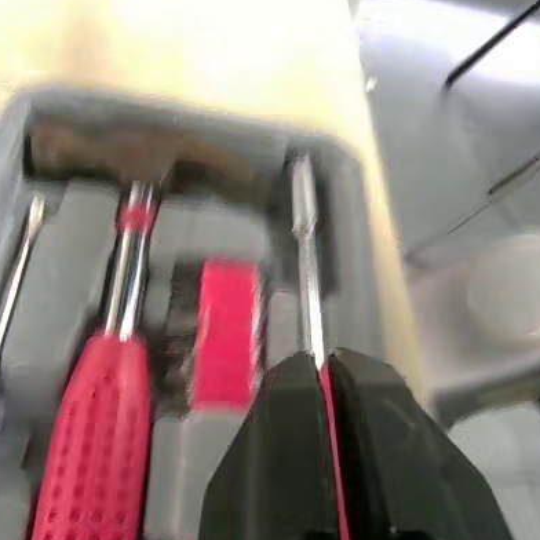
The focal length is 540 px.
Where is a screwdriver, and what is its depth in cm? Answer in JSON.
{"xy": [88, 513], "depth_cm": 11.2}
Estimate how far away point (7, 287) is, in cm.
13.8
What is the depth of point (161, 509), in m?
0.119
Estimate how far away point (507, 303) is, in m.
0.292
